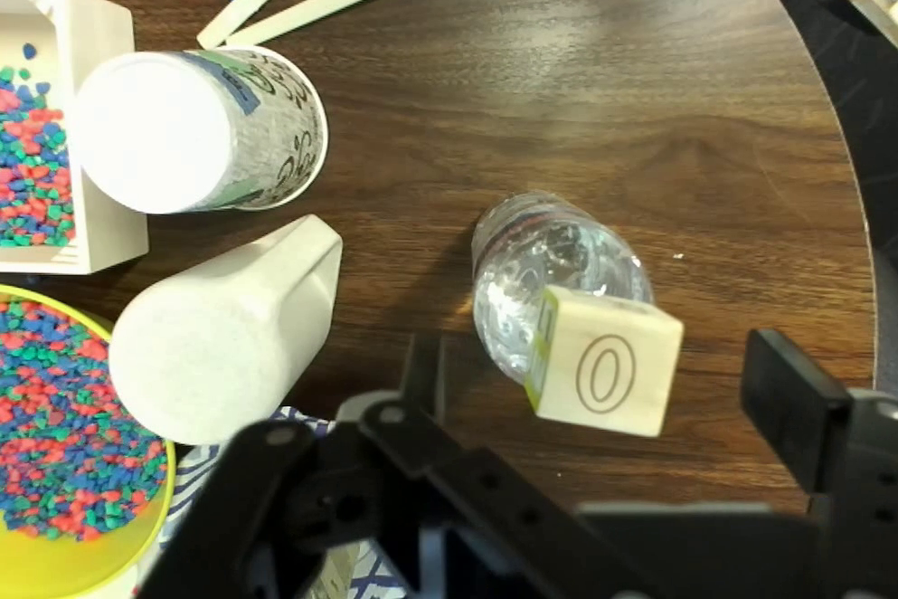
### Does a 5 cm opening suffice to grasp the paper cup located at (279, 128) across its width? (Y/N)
N

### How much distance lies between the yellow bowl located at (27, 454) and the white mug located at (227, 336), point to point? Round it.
Around 20 cm, point to point.

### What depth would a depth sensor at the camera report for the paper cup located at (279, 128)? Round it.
Depth: 31 cm.

